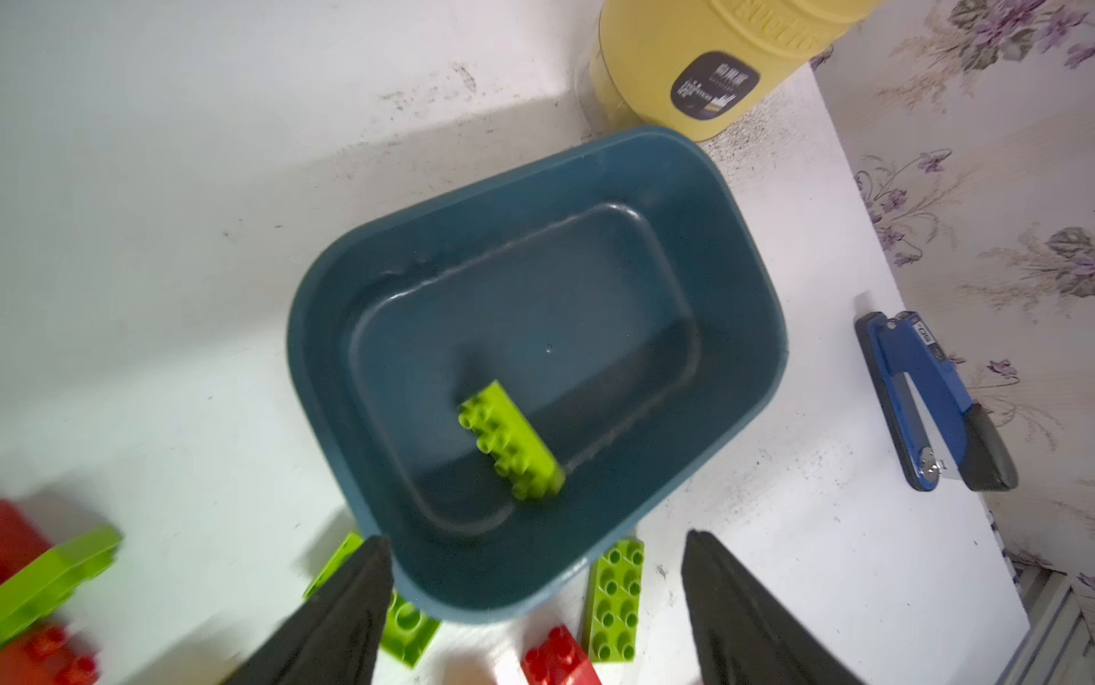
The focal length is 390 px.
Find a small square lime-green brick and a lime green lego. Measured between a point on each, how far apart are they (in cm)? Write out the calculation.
Small square lime-green brick: pixel (408, 626), depth ~ 19.1 cm
Lime green lego: pixel (492, 417), depth ~ 20.7 cm
Difference across the image ~ 10.2 cm
Depth difference = 20.7 - 19.1 = 1.6 cm
Distance = sqrt(difference across the image**2 + depth difference**2) = sqrt(10.2**2 + 1.6**2) = 10.3 cm
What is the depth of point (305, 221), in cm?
21.0
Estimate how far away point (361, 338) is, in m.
0.205
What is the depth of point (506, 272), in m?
0.239
